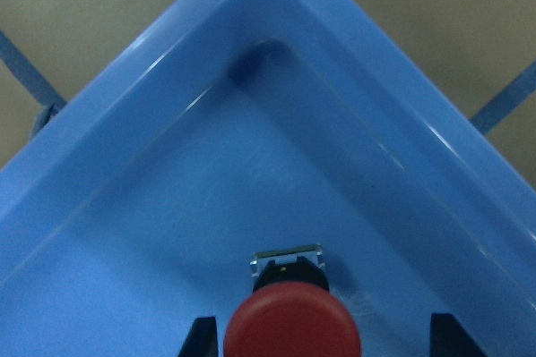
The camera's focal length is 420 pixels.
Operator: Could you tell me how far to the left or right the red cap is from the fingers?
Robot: Left by 0.011 m
